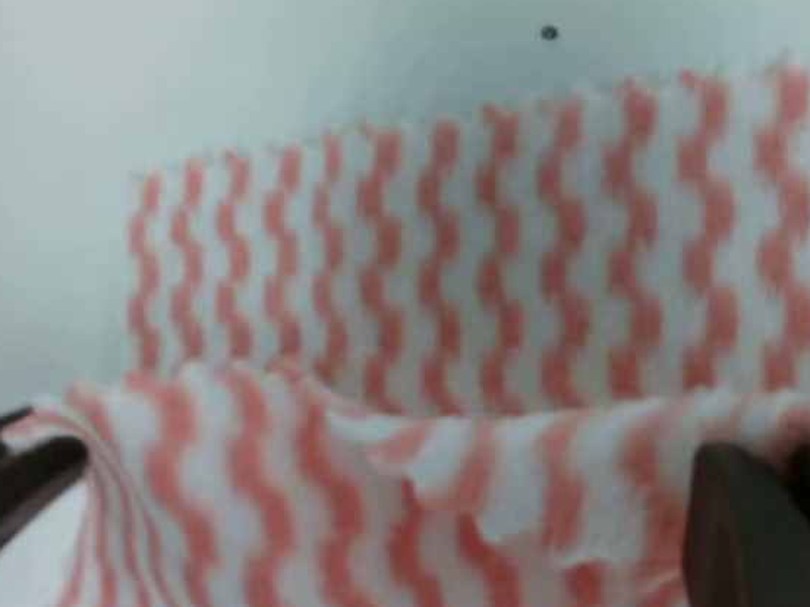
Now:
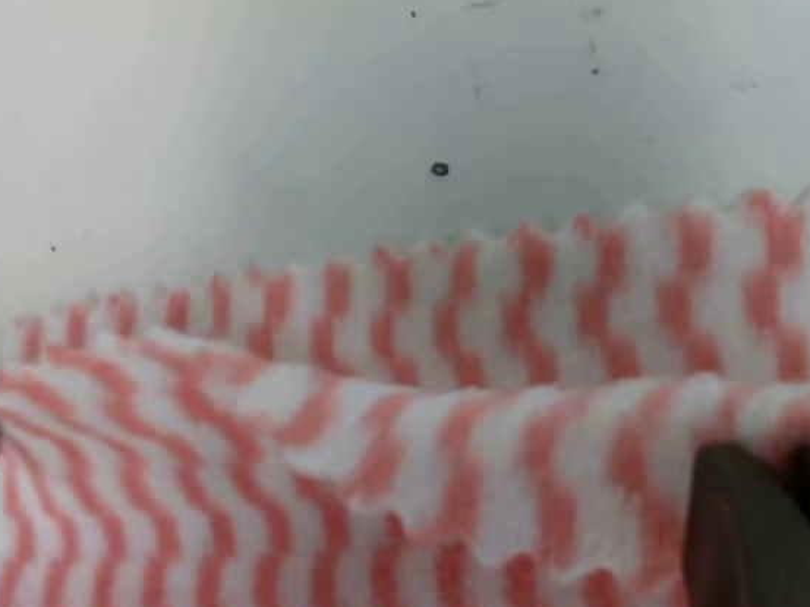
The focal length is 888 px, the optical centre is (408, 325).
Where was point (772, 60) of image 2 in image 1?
out of view
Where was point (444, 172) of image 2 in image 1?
[553, 35]
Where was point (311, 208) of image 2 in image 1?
[421, 70]
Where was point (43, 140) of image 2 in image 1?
[163, 6]
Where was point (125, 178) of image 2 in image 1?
[241, 41]
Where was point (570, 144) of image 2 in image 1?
[677, 8]
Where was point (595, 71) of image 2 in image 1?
out of view
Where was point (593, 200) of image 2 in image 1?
[697, 60]
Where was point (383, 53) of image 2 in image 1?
out of view
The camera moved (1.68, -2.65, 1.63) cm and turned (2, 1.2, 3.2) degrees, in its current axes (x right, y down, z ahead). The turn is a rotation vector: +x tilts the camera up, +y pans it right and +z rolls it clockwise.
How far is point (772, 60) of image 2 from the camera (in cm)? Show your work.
Match in image 1: out of view, so can't triangulate
Depth ≈ 15.9 cm
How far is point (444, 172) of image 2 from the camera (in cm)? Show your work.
Match in image 1: (553, 35)
Lens distortion: small
Without the rotation = (553, 35) rotated by (-2, -1.2, -3.2) degrees = (517, 63)
Shift in y = 63 - 172 = -109 px
Pixels from centre = 63 - 325 = -262 px
Depth = (focal length × move down - pixels from centre × move ahead) / shift = (888 × (-2.65) - (-262) × 1.63) / (-109) = (-2353.2 - (-427.06)) / (-109) = -1926.14 / (-109) = 17.7 cm
